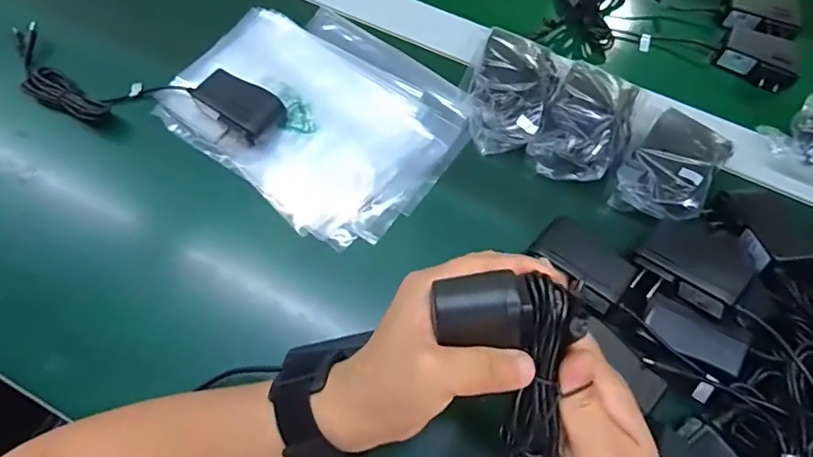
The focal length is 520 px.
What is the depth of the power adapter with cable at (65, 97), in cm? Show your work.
Endpoints: (18, 53), (286, 120)
Physical size ≈ 24.1 cm
Size in the image = √((286 - 18)² + (120 - 53)²) = 276 px
Distance = focal length · physical size / size in the image = 520 · 24.1 / 276 = 45.4 cm
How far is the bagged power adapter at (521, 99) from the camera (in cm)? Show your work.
Endpoints: (534, 41), (480, 153)
Physical size ≈ 11.0 cm
Size in the image = √((534 - 480)² + (153 - 41)²) = 124 px
Distance = focal length · physical size / size in the image = 520 · 11.0 / 124 = 46.1 cm
